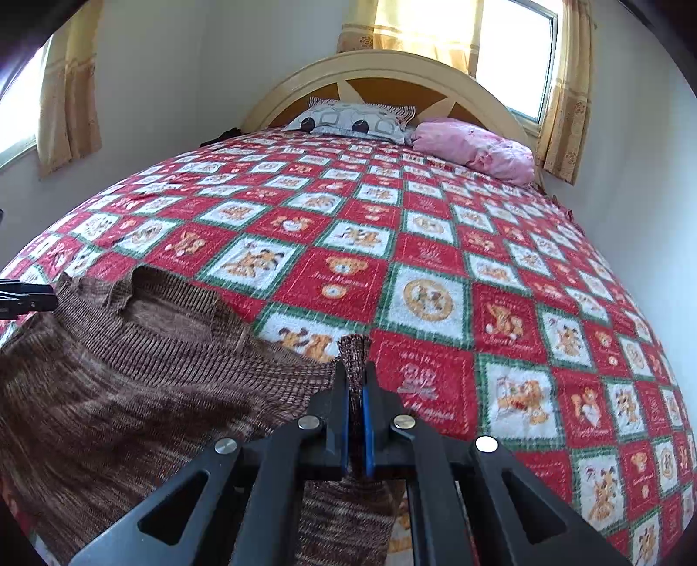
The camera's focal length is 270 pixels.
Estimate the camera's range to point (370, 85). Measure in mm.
approx. 1124 mm
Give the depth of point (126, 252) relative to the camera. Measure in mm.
approx. 258 mm
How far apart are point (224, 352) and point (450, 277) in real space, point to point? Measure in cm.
approx. 24.0 cm
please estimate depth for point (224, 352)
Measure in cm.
approx. 15.8 cm
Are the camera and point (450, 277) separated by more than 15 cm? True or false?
true
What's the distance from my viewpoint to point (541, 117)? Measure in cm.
approx. 99.1 cm
